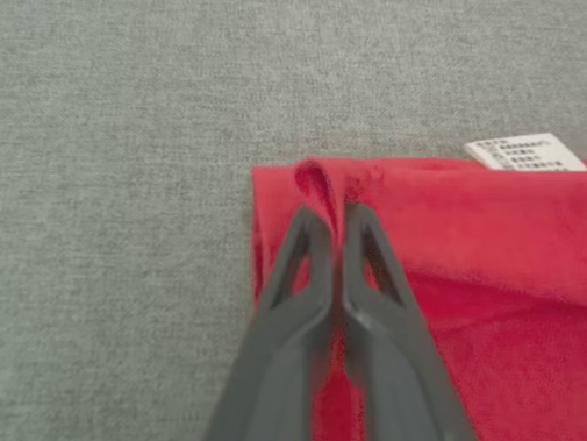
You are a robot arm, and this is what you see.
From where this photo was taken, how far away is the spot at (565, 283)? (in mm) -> 131
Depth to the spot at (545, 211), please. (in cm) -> 13.7
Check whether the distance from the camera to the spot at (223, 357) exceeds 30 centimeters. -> no
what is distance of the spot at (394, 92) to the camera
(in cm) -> 16.3
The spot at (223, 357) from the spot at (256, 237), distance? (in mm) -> 29
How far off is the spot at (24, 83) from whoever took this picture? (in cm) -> 15.3
